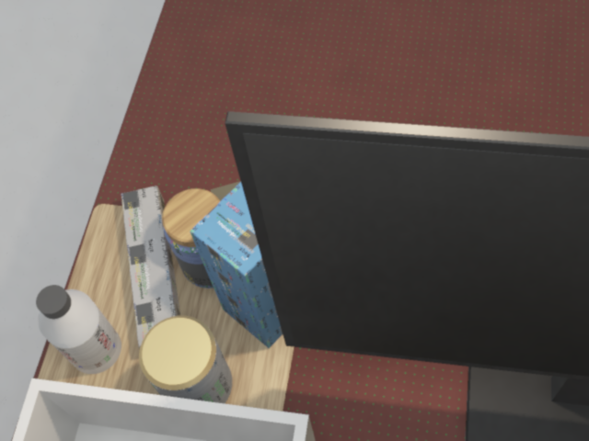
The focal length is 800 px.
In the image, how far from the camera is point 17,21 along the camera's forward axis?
2.30 meters

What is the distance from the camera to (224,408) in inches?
27.96

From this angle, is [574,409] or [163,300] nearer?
[574,409]

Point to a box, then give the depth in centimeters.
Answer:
[149,259], 88.4 centimeters

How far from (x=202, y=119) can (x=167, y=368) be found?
1.261 feet

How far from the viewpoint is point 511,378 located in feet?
2.67

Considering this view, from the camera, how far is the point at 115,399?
0.72m

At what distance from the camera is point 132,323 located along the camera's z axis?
0.89m

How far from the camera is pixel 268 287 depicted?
0.75 metres

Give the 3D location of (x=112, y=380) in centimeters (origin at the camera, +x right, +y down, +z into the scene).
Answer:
(-19.6, 17.3, 85.8)

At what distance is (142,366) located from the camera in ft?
2.46

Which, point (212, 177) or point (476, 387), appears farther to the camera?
point (212, 177)

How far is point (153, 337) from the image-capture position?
0.76 metres

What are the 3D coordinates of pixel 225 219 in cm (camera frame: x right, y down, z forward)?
(-6.3, -0.1, 72.4)

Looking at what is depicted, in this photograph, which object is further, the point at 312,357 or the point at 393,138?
the point at 312,357

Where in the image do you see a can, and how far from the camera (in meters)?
(185, 361), 0.745 meters

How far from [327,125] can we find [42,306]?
436 mm

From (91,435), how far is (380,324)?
357mm

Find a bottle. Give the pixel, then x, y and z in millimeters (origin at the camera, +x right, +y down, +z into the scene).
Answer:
(77,329), at (-211, 106, 776)

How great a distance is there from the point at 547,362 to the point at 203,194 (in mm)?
373
